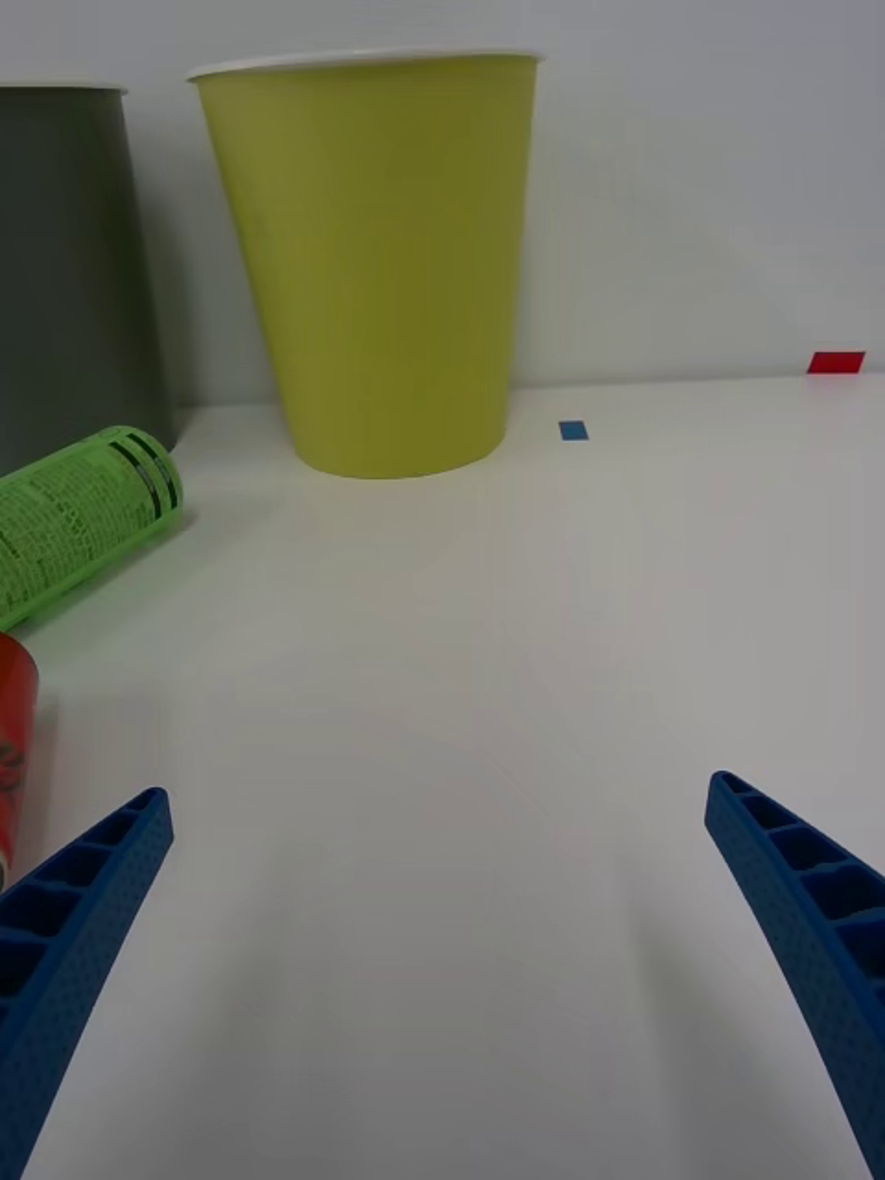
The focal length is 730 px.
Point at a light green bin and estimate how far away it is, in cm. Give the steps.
Pixel: (388, 257)
Edge pixels: (363, 52), (374, 477)
Size in pixels = √((374 − 363)² + (477 − 52)²) = 425 px
Actual size ≈ 22.9 cm
Distance = focal length × actual size ÷ size in pixels = 730 × 22.9 ÷ 425 = 39.3 cm
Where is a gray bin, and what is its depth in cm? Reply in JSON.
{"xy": [67, 257], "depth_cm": 42.9}
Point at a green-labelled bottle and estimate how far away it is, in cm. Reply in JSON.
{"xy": [82, 517], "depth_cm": 36.0}
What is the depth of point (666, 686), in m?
0.297
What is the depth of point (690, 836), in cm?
23.6
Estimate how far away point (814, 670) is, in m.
0.300
